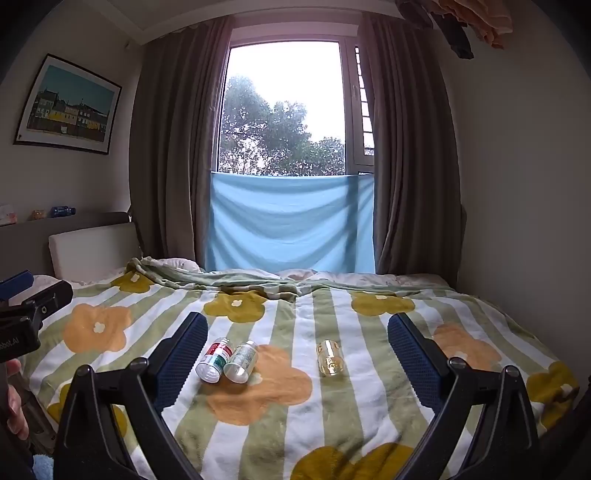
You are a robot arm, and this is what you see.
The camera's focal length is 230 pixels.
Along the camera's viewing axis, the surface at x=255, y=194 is 53.5 in out.
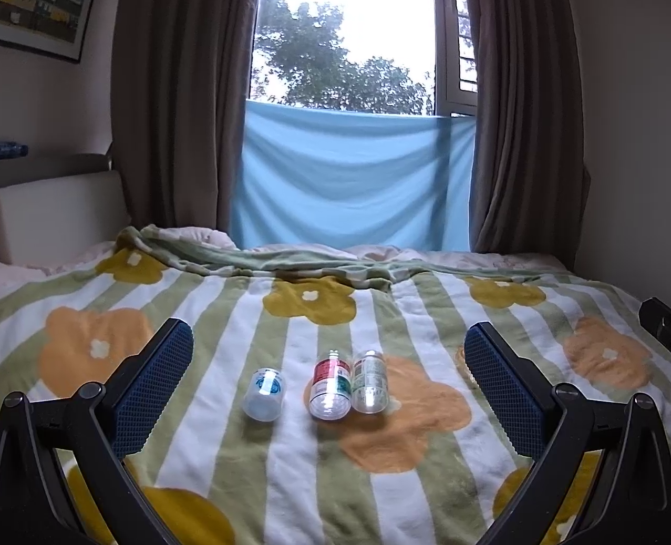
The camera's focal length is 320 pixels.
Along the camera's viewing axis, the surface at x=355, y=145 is 50.8 in out.
